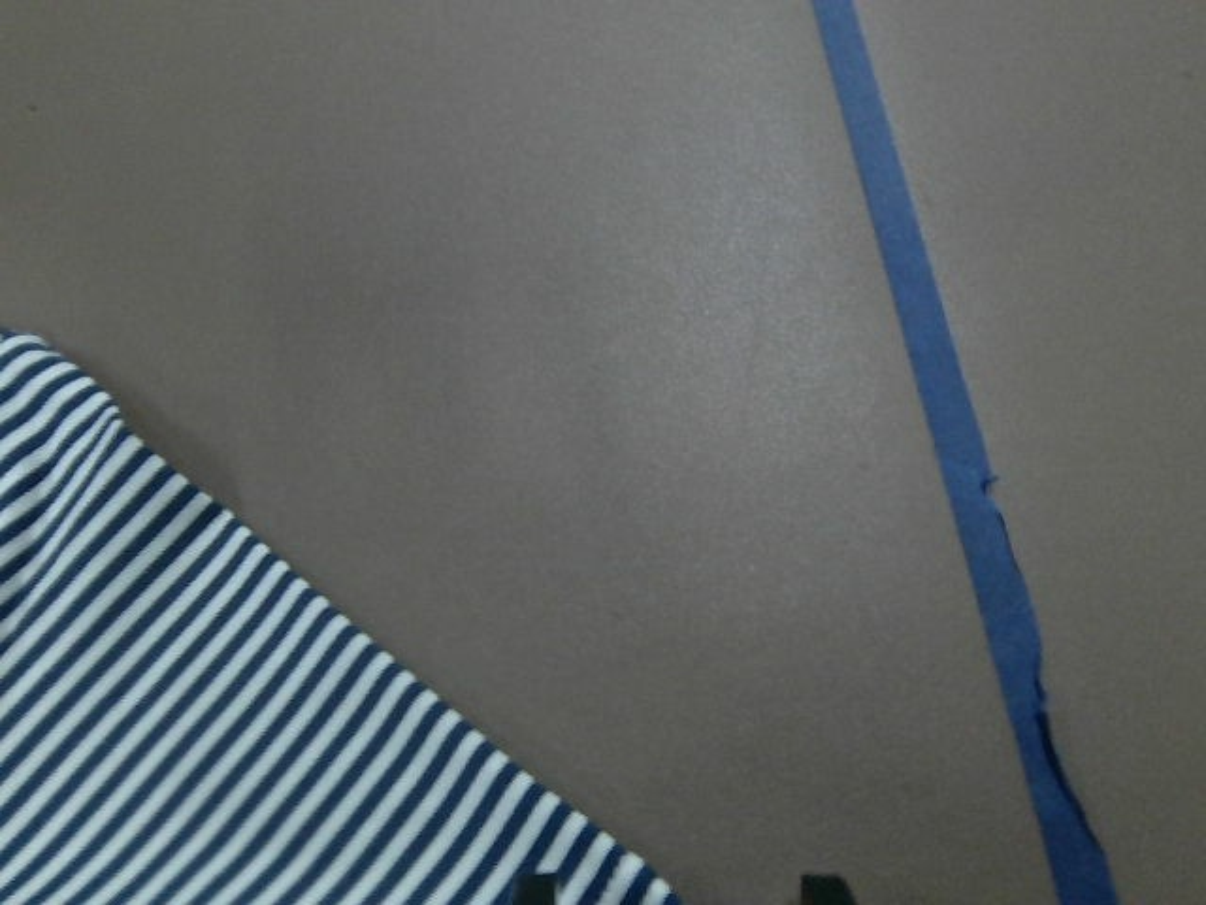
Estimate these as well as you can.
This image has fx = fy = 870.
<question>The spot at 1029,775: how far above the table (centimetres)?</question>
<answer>Its height is 0.0 centimeters.</answer>
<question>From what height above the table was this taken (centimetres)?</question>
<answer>It's 17.8 centimeters up.</answer>
